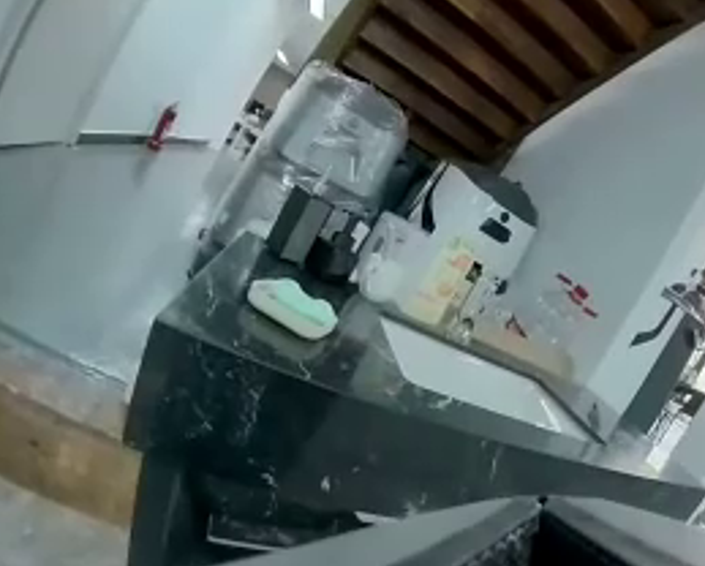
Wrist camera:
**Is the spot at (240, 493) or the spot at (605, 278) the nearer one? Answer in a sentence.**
Comparing how far the spot at (240, 493) and the spot at (605, 278) are from the camera, the nearer is the spot at (240, 493).

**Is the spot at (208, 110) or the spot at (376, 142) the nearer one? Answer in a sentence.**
Comparing how far the spot at (208, 110) and the spot at (376, 142) are from the camera, the nearer is the spot at (376, 142).

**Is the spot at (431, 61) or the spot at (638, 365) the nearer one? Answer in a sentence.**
Comparing how far the spot at (431, 61) and the spot at (638, 365) are from the camera, the nearer is the spot at (638, 365).

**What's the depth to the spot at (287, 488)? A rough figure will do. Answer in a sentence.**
The camera depth at the spot at (287, 488) is 46cm.

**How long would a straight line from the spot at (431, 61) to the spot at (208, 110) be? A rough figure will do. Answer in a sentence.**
The real-world distance between the spot at (431, 61) and the spot at (208, 110) is approximately 291cm.

